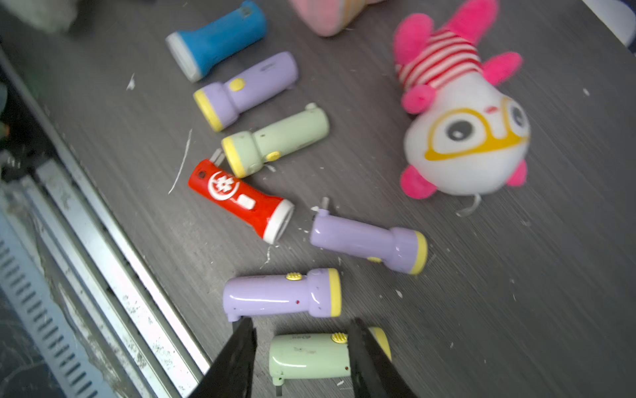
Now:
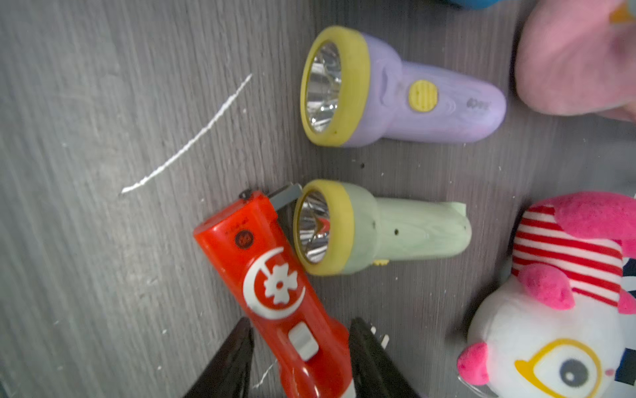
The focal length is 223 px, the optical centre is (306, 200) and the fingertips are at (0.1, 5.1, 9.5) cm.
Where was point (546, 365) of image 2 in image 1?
[438, 141]
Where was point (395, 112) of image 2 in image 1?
[229, 97]
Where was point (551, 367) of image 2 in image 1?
[442, 139]
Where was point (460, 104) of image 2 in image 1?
[258, 73]
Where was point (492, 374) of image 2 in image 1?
[427, 177]
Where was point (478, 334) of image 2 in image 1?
[411, 164]
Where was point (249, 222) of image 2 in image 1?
[201, 168]
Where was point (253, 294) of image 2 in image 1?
[214, 192]
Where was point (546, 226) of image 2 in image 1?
[402, 72]
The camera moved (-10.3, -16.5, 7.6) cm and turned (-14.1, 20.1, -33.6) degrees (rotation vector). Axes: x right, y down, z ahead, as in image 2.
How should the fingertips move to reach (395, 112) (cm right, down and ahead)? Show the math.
Same point in image 1: (229, 97)
Lens distortion: small
With the camera's turn undone = (229, 97) rotated by (14.1, -20.1, 33.6) degrees = (227, -69)
Parallax in y = -69 - 112 = -181 px
Pixels from centre = -69 - 200 = -269 px
Depth = (focal length * move down - pixels from centre * move ahead) / parallax = (223 * (-16.5) - (-269) * 7.6) / (-181) = (-3679.5 - (-2044.4)) / (-181) = -1635.1 / (-181) = 9.0 cm
Right of the camera ~ 3.6 cm
Down from the camera ~ -3.3 cm
From the fingertips = (right, down, depth) - fingertips = (3.6, -3.3, 9.0) - (0.1, 5.1, 9.5) = (3.5, -8.4, -0.5) cm
Between the fingers? no
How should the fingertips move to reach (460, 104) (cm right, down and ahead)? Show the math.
Same point in image 1: (258, 73)
Lens distortion: small
With the camera's turn undone = (258, 73) rotated by (14.1, -20.1, 33.6) degrees = (279, -62)
Parallax in x = 279 - 460 = -181 px
Pixels from centre = 279 - 306 = -27 px
Depth = (focal length * move right - pixels from centre * move ahead) / parallax = (223 * (-10.3) - (-27) * 7.6) / (-181) = (-2296.9 - (-205.2)) / (-181) = -2091.7 / (-181) = 11.6 cm
Right of the camera ~ 8.1 cm
Down from the camera ~ -4.7 cm
From the fingertips = (right, down, depth) - fingertips = (8.1, -4.7, 11.6) - (0.1, 5.1, 9.5) = (8.0, -9.8, 2.1) cm
Between the fingers? no
